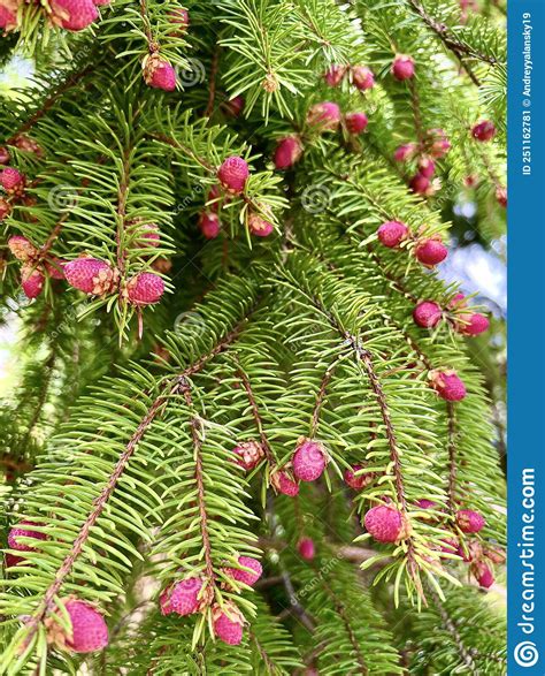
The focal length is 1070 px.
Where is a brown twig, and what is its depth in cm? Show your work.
Position in the image: (116, 475)
Edge pixels: (24, 640), (245, 318)
Span in the image = sqrt((245 - 24)^2 + (640 - 318)^2) = 391 px
Real span ≈ 12.8 cm
Depth = focal length * real span / span in the image = 1070 * 12.8 / 391 = 35.0 cm
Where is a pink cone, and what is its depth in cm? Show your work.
Position in the image: (86, 628)
Edge pixels: (76, 600), (93, 651)
Span in the image = sqrt((93 - 76)^2 + (651 - 600)^2) = 54 px
Real span ≈ 1.5 cm
Depth = focal length * real span / span in the image = 1070 * 1.5 / 54 = 29.7 cm
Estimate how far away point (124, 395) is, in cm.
38.8
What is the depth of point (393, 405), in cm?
36.9
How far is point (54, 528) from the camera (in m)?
0.336
